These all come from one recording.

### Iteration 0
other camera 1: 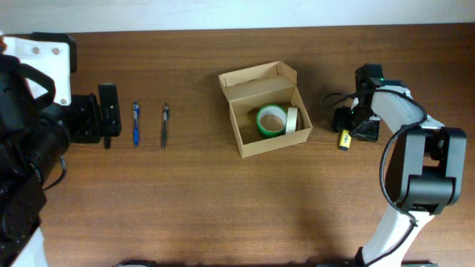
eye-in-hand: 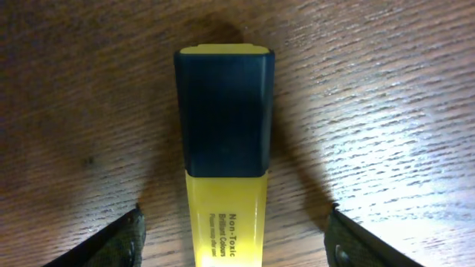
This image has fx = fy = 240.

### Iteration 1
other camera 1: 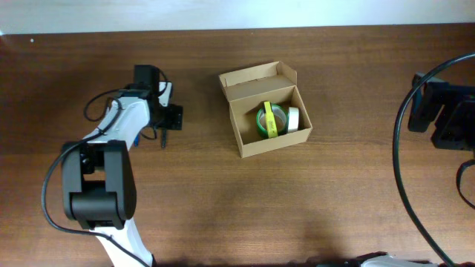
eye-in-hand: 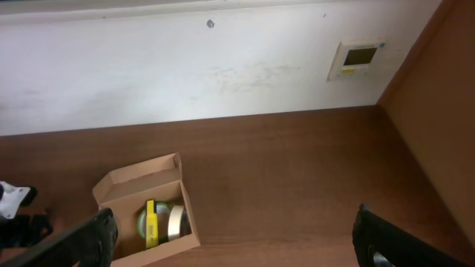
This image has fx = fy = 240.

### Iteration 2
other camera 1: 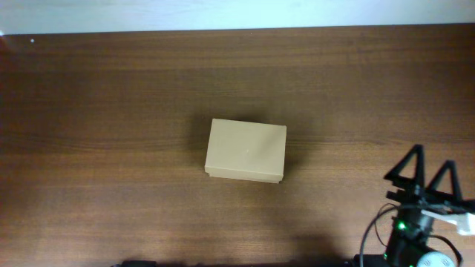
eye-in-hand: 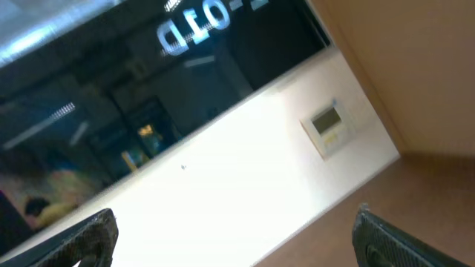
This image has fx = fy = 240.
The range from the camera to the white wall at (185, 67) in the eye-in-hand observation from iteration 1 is 0.664 meters.
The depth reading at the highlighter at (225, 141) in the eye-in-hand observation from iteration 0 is 0.064 meters.
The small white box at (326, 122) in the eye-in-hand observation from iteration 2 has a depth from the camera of 0.690 meters.
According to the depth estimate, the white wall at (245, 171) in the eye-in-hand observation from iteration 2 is 0.667 meters from the camera.
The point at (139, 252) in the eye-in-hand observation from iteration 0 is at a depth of 0.090 meters.
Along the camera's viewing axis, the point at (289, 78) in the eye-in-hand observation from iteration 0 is 0.075 meters out.
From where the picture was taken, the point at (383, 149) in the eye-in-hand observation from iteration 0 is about 0.084 meters away.
